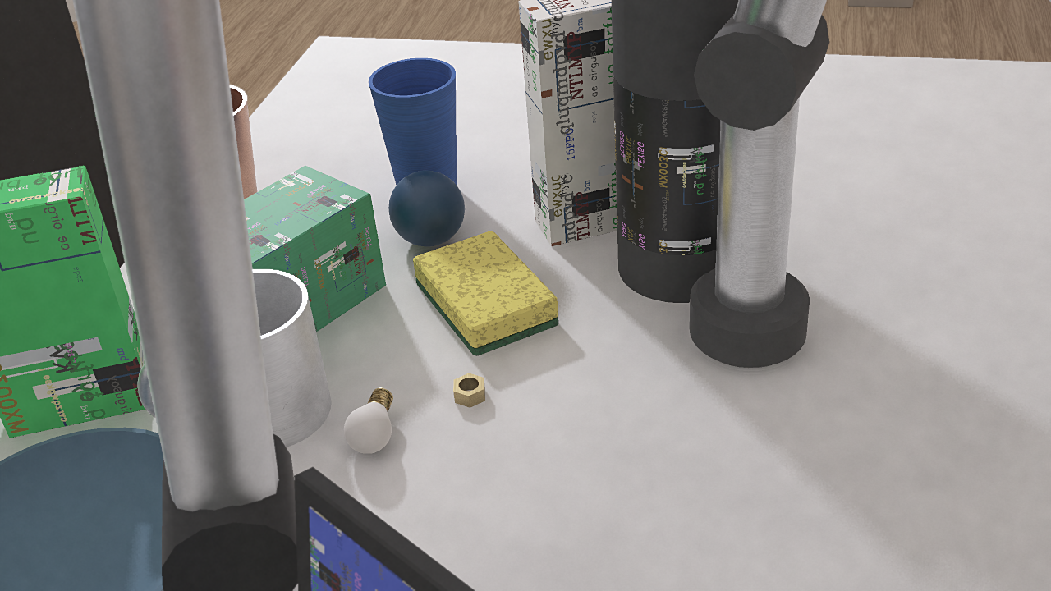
Operator: farther from camera: the cup at (x=417, y=116) than the nut at (x=466, y=395)? Return a boolean.
Robot: True
Operator: Of the spot at pixel (x=478, y=533) and the spot at pixel (x=6, y=168), which has the smaller depth?
Robot: The spot at pixel (x=478, y=533)
Operator: Tell me how far into the scene the bulb at (x=370, y=423) sits, measured from the camera. [inches]
Robot: 27.4 inches
Operator: Which sits closer to the camera, the spot at pixel (x=535, y=191) or the spot at pixel (x=263, y=437), in this frame?
Robot: The spot at pixel (x=263, y=437)
